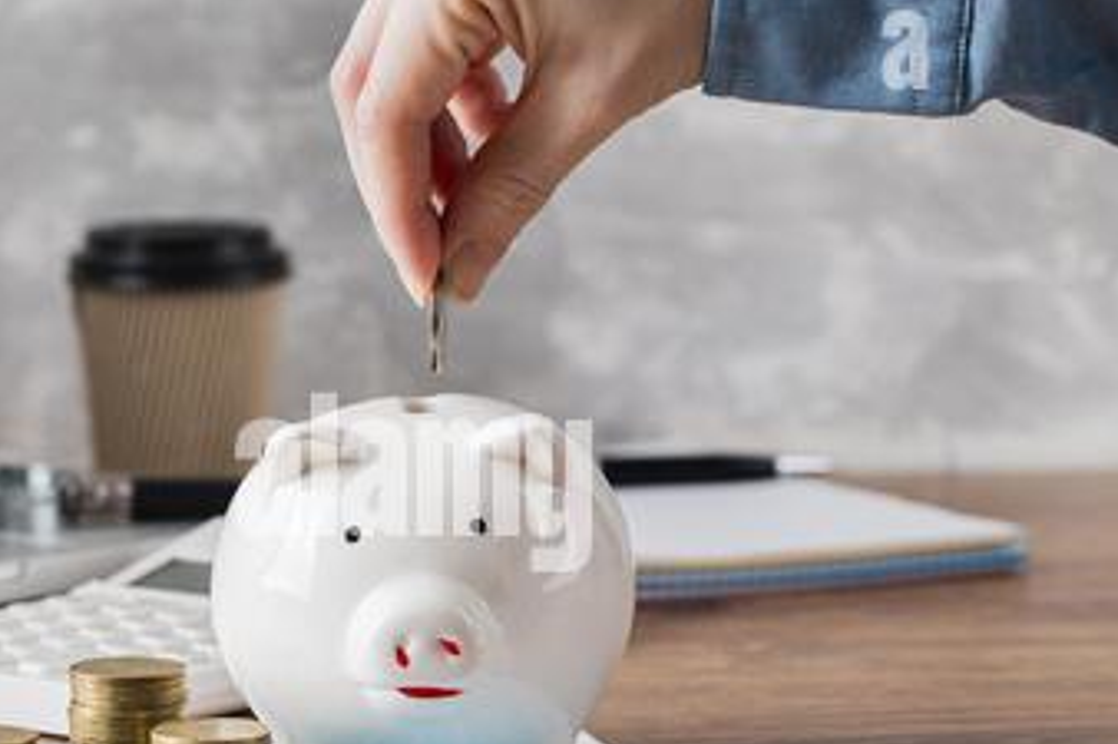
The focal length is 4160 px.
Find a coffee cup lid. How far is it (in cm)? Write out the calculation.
Position in the image: (180, 256)
Endpoints: (74, 259), (286, 256)
Size in pixels = sqrt((286 - 74)**2 + (259 - 256)**2) = 212 px
Real size ~ 8.2 cm
Distance from the camera = focal length * real size / size in pixels = 4160 * 8.2 / 212 = 160.9 cm
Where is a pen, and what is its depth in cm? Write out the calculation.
Position in the image: (709, 467)
Endpoints: (606, 471), (831, 464)
Size in pixels = sqrt((831 - 606)**2 + (471 - 464)**2) = 225 px
Real size ~ 8.6 cm
Distance from the camera = focal length * real size / size in pixels = 4160 * 8.6 / 225 = 159.0 cm
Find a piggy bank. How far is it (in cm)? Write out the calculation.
Position in the image: (421, 600)
Endpoints: (259, 715), (597, 471)
Size in pixels = sqrt((597 - 259)**2 + (715 - 471)**2) = 417 px
Real size ~ 11.4 cm
Distance from the camera = focal length * real size / size in pixels = 4160 * 11.4 / 417 = 113.7 cm
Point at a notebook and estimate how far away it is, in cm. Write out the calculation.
Position in the image: (802, 537)
Endpoints: (633, 537), (1027, 543)
Size in pixels = sqrt((1027 - 633)**2 + (543 - 537)**2) = 394 px
Real size ~ 14.1 cm
Distance from the camera = focal length * real size / size in pixels = 4160 * 14.1 / 394 = 148.9 cm
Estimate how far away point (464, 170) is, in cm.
122.1
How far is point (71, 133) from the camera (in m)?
1.708
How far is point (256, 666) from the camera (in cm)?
114.6
